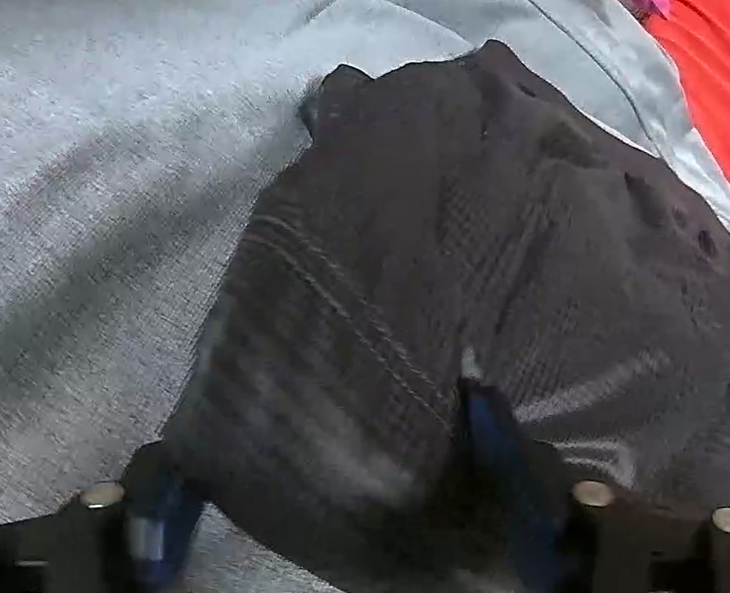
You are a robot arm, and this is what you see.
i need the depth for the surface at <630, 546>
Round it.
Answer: 6cm
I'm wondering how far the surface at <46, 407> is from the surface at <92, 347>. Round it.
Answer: 2cm
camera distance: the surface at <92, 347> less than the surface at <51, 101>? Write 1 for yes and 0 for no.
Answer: 1
